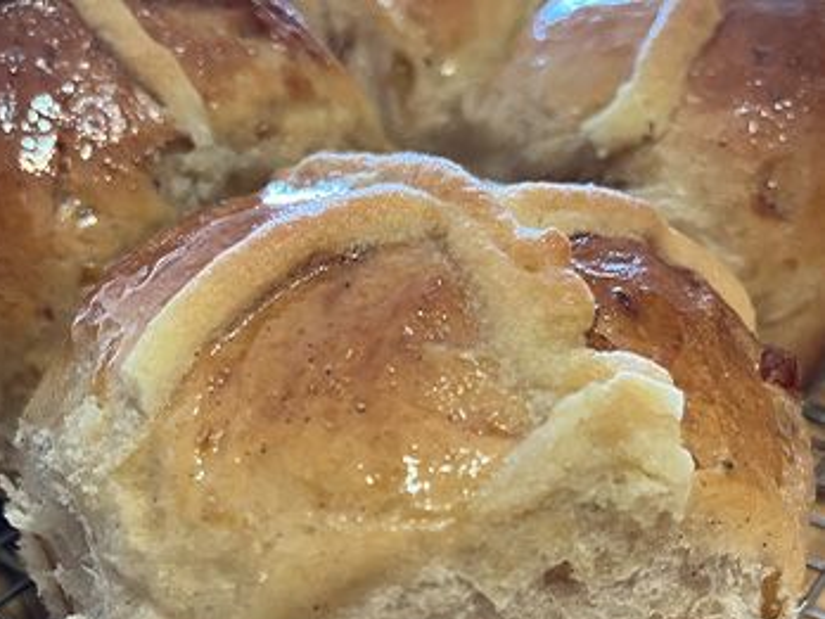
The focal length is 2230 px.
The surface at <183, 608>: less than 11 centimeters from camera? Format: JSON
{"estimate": false}
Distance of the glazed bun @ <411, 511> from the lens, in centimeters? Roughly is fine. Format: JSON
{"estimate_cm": 22}
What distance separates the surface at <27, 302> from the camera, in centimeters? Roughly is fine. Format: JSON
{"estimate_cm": 27}
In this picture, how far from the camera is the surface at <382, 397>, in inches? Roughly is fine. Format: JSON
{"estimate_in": 9}
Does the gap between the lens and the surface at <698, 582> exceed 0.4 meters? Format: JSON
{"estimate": false}
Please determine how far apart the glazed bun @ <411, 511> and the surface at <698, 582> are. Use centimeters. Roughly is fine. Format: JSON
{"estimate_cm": 3}
